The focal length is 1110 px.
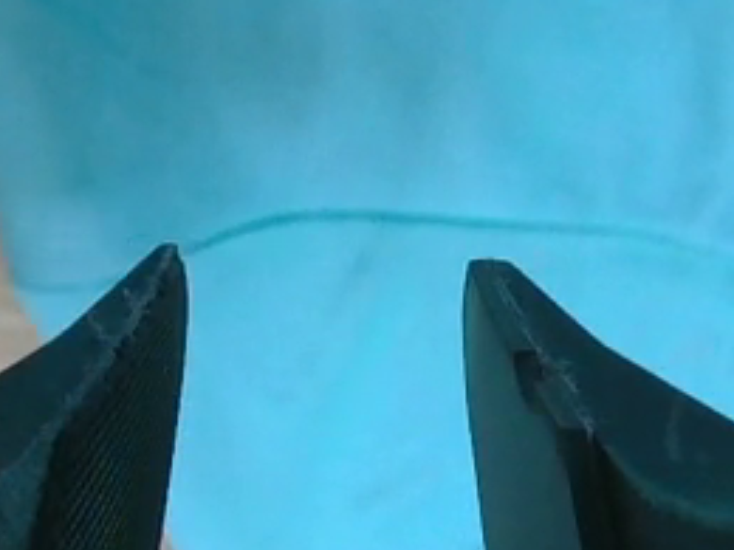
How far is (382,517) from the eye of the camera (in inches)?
9.74

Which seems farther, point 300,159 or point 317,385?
point 317,385

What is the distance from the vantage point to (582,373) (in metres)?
0.105

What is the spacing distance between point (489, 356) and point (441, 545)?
5.31 inches

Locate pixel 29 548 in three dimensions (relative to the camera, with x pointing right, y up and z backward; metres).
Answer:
(-0.023, -0.019, -0.079)

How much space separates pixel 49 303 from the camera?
192mm

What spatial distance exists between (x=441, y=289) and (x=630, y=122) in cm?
4.7

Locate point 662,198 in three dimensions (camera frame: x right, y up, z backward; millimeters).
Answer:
(57, 15, -215)

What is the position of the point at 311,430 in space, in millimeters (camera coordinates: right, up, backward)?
(-11, -30, -226)

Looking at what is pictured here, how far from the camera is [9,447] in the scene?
0.086 meters

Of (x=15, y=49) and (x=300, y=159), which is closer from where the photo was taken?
(x=15, y=49)

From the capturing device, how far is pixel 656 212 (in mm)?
217

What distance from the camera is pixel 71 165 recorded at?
177mm

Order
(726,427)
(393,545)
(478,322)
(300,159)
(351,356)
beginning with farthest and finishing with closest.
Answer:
(393,545) > (351,356) > (300,159) > (478,322) > (726,427)

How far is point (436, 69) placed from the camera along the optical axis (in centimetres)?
18.4

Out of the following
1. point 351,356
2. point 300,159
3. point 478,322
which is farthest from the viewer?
point 351,356

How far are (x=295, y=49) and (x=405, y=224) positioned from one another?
4.2cm

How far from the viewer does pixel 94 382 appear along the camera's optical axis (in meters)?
0.102

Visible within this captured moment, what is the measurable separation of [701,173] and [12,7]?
0.130m

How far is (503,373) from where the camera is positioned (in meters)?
0.122

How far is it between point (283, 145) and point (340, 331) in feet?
0.143

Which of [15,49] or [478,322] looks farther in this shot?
[15,49]

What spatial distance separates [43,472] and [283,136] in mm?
108
